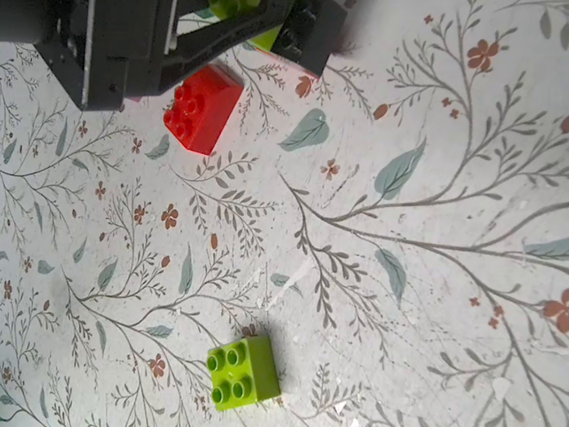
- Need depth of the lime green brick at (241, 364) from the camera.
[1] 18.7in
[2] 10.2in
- 2
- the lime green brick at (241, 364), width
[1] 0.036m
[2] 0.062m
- 1
